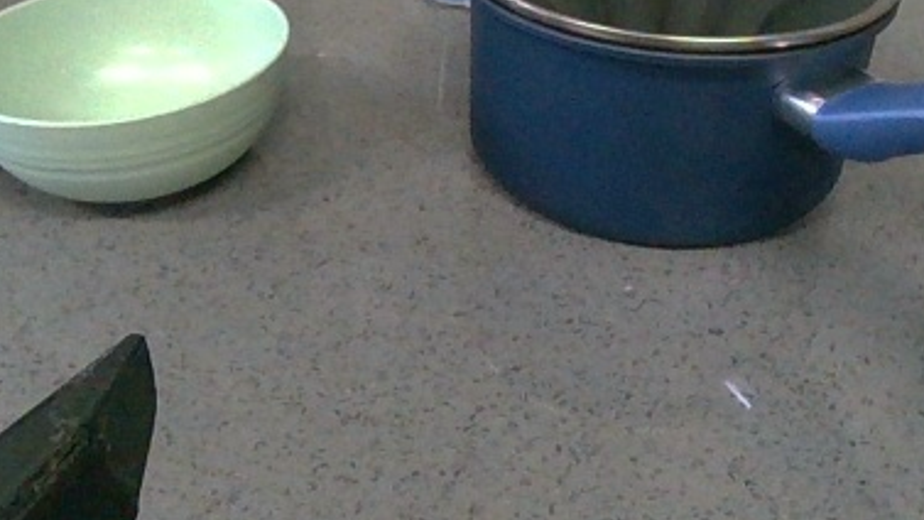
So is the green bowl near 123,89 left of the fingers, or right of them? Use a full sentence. With the gripper as reference, the green bowl near 123,89 sits to the left.
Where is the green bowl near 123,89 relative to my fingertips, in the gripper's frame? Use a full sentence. You'd move 15.8 cm to the left, 12.9 cm down and 31.7 cm forward.
